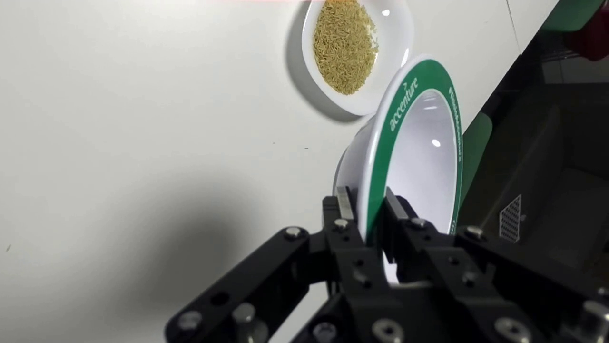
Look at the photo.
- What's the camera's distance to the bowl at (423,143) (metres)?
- 0.233 metres
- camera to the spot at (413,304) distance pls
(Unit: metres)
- 0.089 metres
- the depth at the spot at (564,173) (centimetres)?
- 197.6 centimetres
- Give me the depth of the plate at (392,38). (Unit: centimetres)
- 55.6 centimetres
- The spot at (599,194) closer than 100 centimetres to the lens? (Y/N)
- N
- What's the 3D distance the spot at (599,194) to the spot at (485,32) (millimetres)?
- 1764 millimetres
